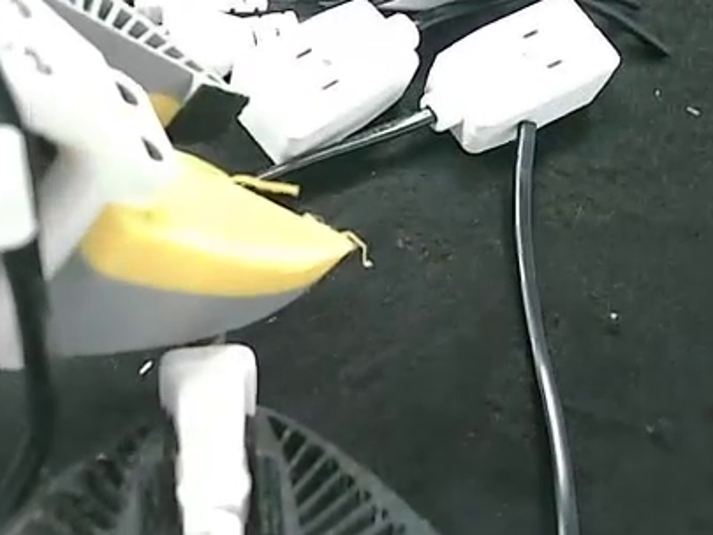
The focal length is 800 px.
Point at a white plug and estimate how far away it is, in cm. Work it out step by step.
Position in the image: (536, 65)
Opposite edges: (433, 113), (603, 35)
Size in the image = √((603 − 433)² + (113 − 35)²) = 187 px
Real size ≈ 5.3 cm
Depth = focal length × real size / size in the image = 800 × 5.3 / 187 = 22.7 cm
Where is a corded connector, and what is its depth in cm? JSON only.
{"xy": [206, 382], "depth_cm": 12.3}
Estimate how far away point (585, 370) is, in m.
0.216
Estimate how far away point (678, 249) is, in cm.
23.2
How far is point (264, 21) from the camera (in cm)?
22.6
